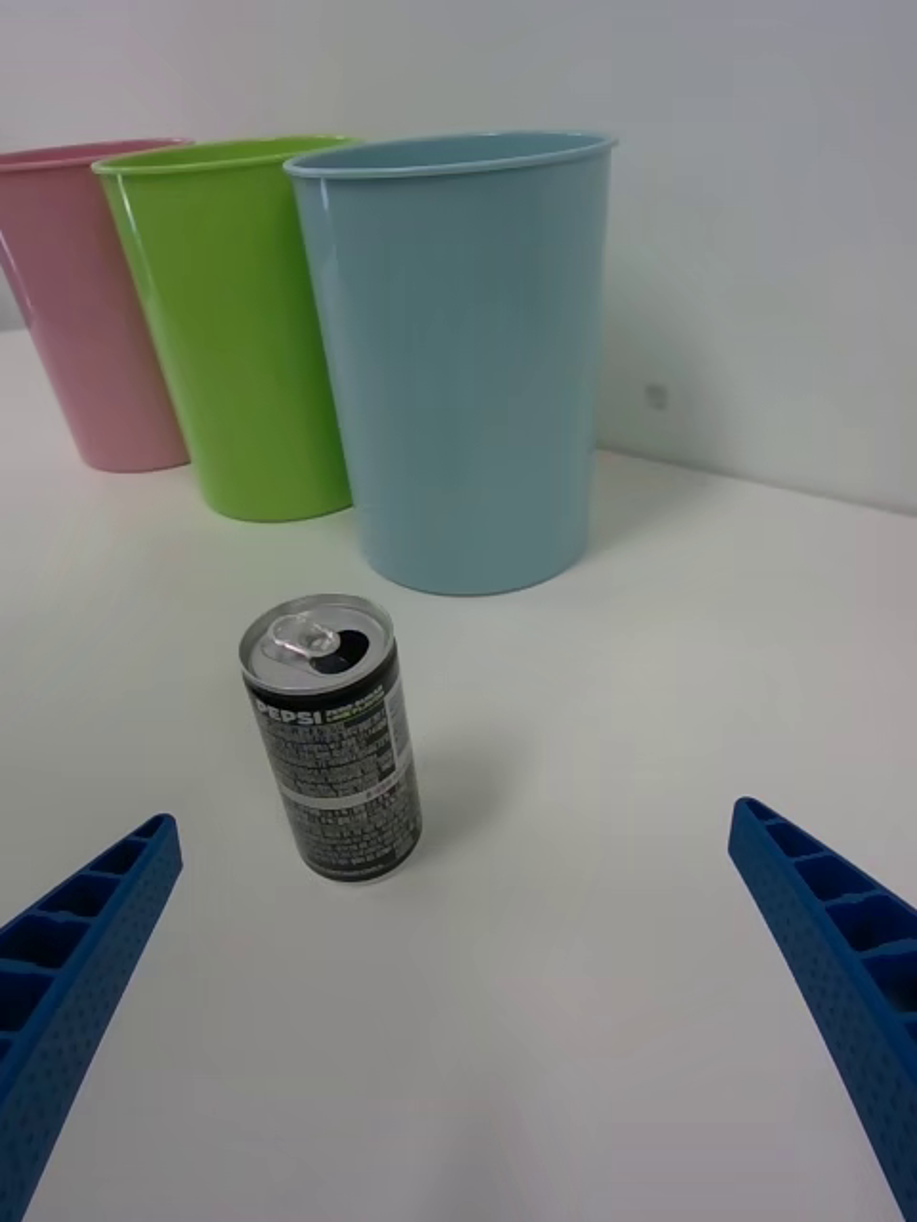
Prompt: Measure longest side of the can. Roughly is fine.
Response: The maximum extent of the can is roughly 4in.

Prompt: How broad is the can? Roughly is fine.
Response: The span of the can from edge to edge is 2in.

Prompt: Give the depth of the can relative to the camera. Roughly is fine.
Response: The can lies at roughly 10in from the camera.

